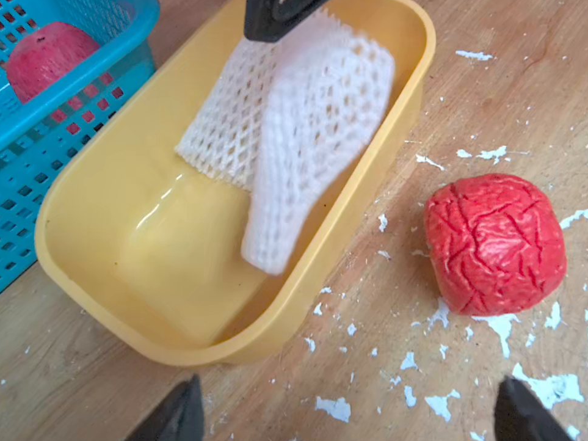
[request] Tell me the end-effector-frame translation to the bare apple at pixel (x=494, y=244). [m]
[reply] right: 0.064 m, down: 0.021 m, forward: 0.083 m
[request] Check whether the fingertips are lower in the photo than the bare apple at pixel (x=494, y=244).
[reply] yep
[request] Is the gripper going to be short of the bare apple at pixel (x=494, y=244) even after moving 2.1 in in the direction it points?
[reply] yep
